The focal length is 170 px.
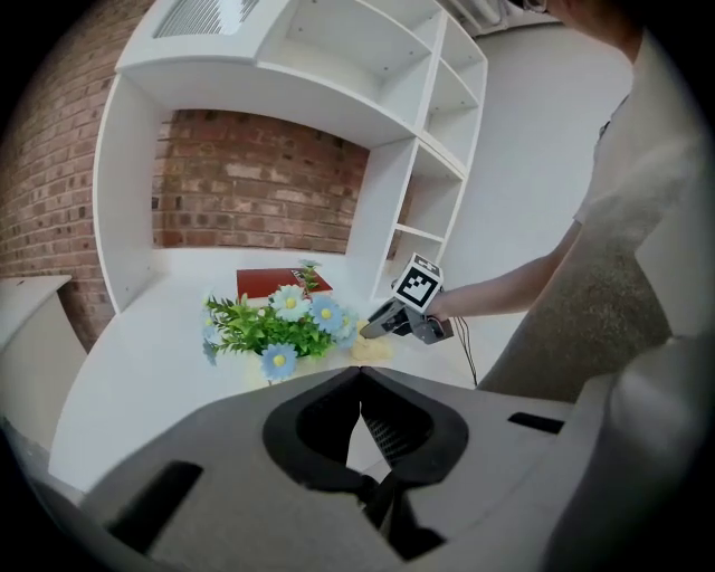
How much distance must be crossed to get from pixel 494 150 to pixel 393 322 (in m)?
0.99

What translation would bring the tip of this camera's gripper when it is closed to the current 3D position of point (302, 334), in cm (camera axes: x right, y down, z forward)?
(-7.1, 0.2, 6.9)

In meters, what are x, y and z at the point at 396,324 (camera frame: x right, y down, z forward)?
(0.070, 0.075, 0.310)

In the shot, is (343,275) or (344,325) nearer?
(344,325)

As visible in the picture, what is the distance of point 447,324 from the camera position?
0.31 meters

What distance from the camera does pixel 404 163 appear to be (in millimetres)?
393

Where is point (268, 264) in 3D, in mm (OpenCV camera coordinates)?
(-307, -70, 534)

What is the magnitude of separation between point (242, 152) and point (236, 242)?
0.31 m

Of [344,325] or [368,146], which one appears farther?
[368,146]

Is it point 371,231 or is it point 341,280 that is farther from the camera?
point 341,280

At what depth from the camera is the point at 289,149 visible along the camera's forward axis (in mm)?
464

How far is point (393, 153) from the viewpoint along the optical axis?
426 millimetres

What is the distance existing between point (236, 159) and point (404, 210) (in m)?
0.74

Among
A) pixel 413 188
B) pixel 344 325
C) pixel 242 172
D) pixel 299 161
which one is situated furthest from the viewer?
pixel 413 188

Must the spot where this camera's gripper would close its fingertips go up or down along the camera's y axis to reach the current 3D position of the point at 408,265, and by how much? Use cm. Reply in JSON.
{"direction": "up", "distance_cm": 8.5}

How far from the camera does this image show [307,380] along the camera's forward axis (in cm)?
8.4

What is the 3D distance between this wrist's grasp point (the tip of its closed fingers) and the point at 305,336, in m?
0.10

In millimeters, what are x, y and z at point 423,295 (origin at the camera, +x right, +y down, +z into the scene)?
(108, 18, 268)

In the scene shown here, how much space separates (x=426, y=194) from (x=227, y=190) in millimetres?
745

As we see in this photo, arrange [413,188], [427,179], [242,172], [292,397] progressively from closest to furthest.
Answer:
1. [292,397]
2. [242,172]
3. [427,179]
4. [413,188]

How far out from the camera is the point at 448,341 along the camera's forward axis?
0.45m

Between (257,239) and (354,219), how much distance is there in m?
0.37

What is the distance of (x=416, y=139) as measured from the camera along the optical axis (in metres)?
0.35

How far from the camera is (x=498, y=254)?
0.65 metres

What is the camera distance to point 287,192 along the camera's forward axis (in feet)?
1.76

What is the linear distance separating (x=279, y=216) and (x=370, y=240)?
34.5 cm

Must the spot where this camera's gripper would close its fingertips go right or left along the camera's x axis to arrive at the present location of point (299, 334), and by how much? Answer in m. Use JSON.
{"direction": "left", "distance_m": 0.074}
